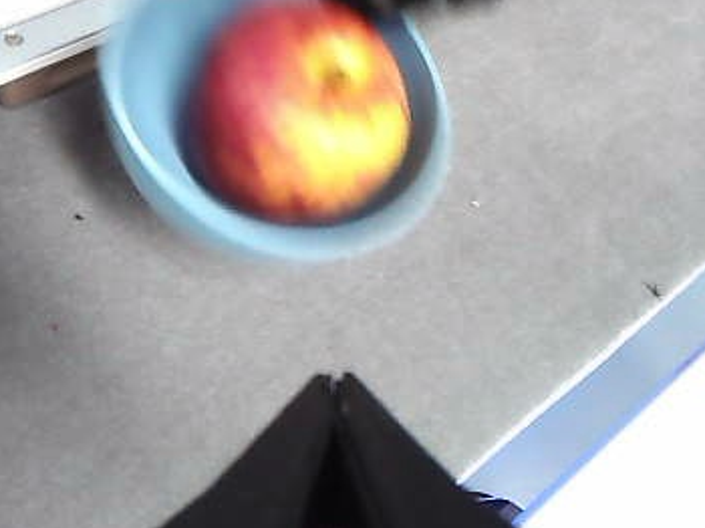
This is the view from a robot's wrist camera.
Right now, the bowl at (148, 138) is 212 millimeters from the gripper tips.
